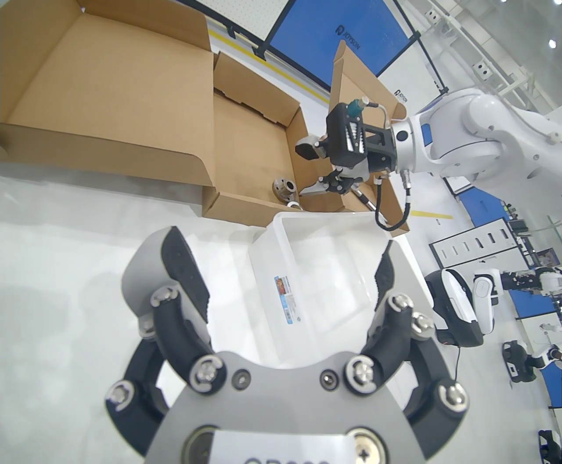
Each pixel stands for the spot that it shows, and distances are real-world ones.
point 483,305 distance from point 207,212: 266 centimetres
point 502,344 depth beyond point 483,305: 97 centimetres
point 207,212 depth value: 30 centimetres
point 120,275 range from camera: 22 centimetres
point 323,70 observed depth: 212 centimetres
range to point 266,224: 36 centimetres
point 120,275 ↔ point 266,224 distance: 21 centimetres
